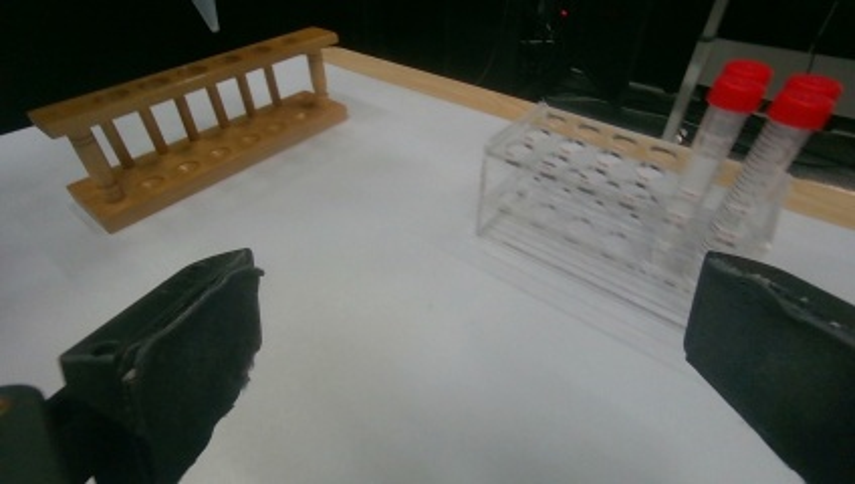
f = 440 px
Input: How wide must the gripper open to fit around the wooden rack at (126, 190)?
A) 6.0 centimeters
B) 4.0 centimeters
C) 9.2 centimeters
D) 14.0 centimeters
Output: C)
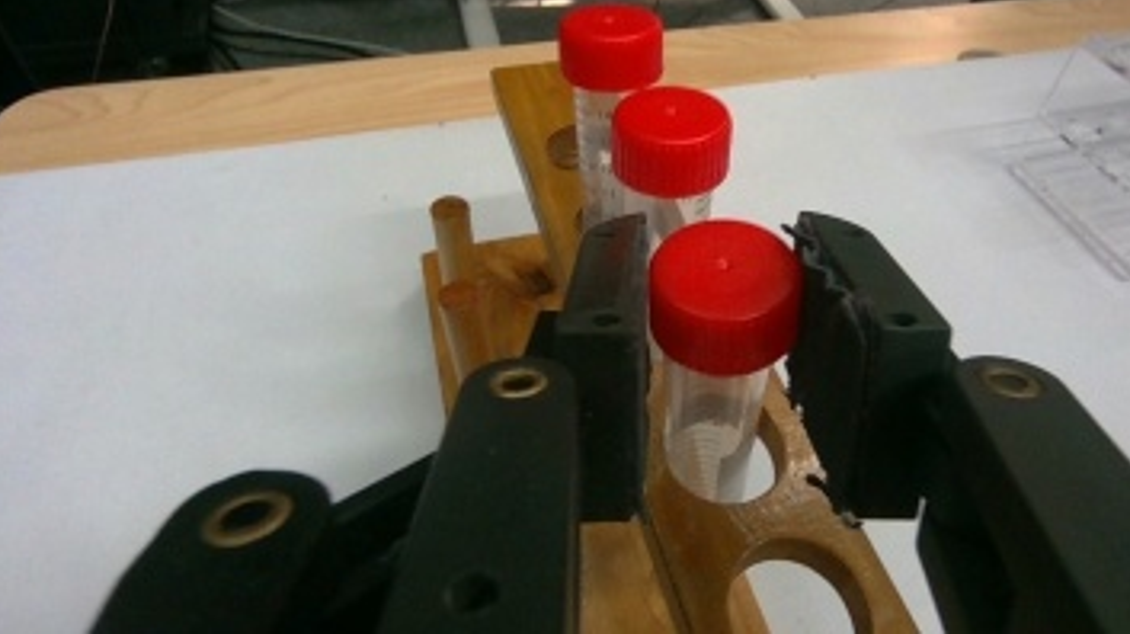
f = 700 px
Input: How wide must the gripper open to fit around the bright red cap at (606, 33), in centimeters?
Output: 1.9 centimeters
